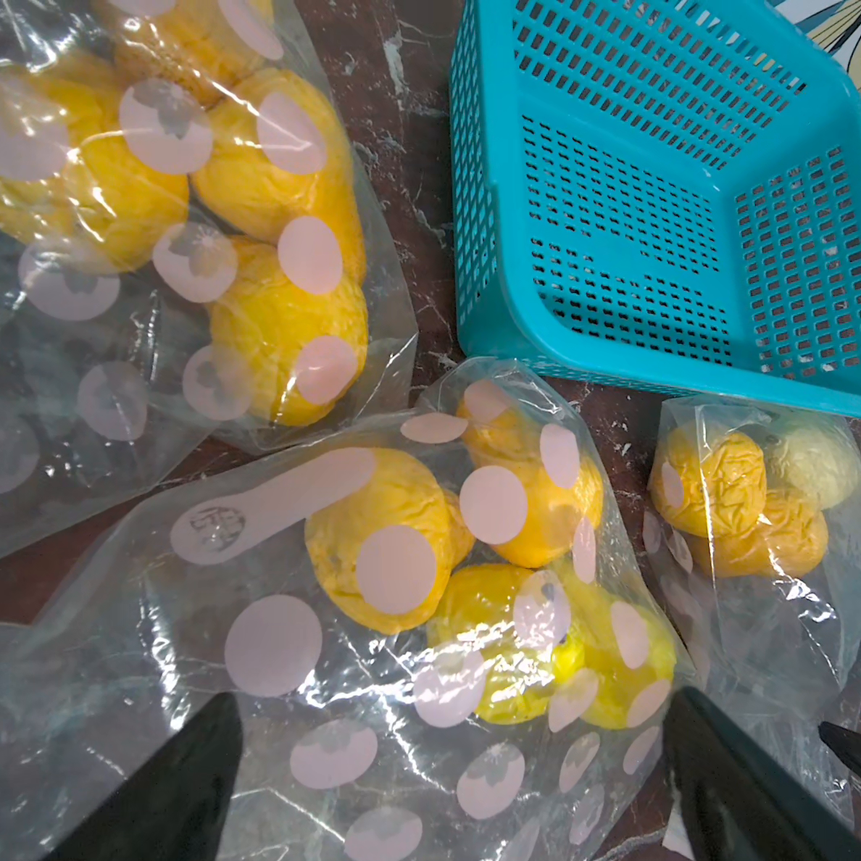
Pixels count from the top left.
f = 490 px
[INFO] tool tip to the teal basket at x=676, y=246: 41.0 cm
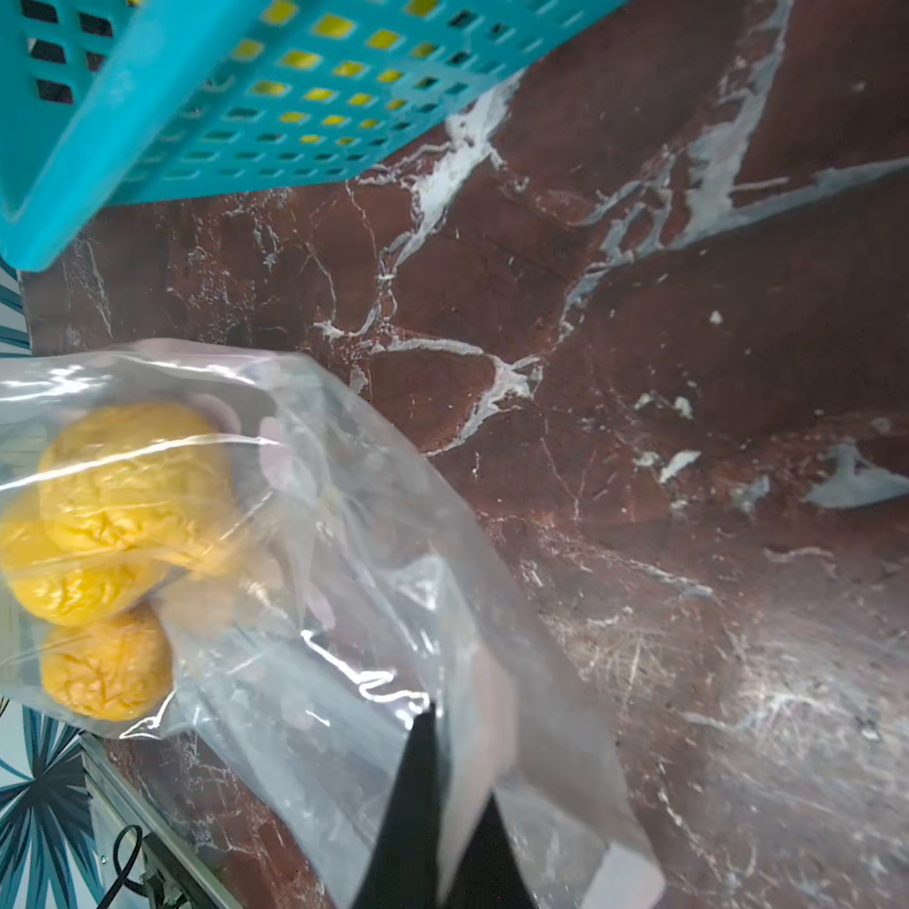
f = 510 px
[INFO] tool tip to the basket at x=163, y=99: 10.8 cm
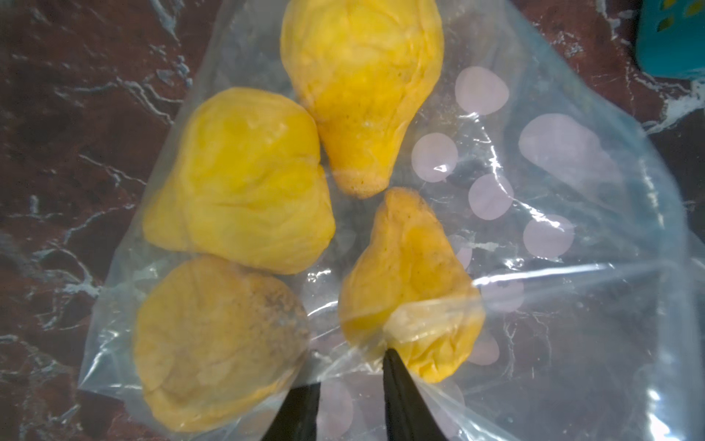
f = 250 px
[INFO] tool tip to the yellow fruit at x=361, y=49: 11.0 cm
